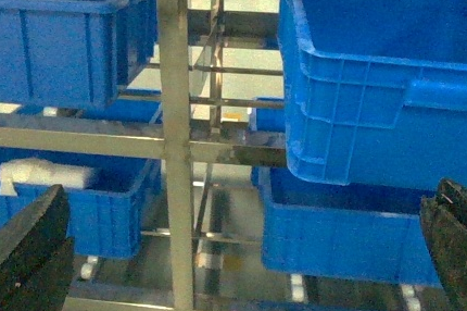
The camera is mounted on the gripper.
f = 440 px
the large blue crate near (416,86) left/right of gripper:
right
the large blue crate near (416,86) along-axis offset from the gripper tips (m):
0.30
